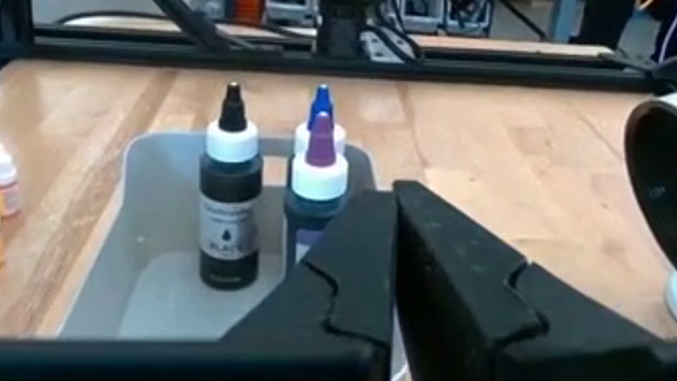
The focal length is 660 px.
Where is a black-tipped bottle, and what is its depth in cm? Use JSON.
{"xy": [232, 159], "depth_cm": 34.7}
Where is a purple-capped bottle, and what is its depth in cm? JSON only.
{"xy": [317, 187], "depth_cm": 31.6}
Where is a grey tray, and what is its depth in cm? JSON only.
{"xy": [146, 300], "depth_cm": 36.2}
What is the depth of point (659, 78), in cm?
73.9
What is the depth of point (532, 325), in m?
0.061
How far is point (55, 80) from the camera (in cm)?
66.5
